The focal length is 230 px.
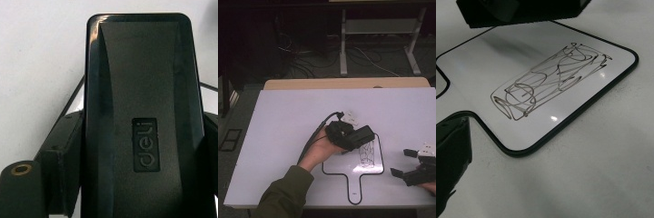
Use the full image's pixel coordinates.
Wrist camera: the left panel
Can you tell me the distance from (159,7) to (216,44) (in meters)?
0.072

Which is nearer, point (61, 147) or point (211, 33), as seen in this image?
point (61, 147)

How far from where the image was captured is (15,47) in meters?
0.216

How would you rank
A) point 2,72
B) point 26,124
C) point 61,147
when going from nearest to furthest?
point 61,147, point 26,124, point 2,72

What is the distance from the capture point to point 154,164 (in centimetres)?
7.6

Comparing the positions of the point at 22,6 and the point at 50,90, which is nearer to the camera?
the point at 50,90

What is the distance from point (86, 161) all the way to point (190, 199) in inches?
1.47

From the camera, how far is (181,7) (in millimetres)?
237

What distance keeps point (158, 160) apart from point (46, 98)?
0.136m

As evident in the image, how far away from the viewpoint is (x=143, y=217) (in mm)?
71

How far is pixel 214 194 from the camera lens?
2.93 inches

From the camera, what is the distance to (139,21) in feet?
0.308

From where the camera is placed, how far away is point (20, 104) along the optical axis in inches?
7.42

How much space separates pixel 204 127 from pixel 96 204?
1.85 inches

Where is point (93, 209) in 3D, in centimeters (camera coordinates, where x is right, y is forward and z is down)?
(-0.5, 7.3, 3.2)

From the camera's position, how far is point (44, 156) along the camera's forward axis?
0.066 meters

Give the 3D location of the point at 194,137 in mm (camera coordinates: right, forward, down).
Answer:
(31, 79, 10)
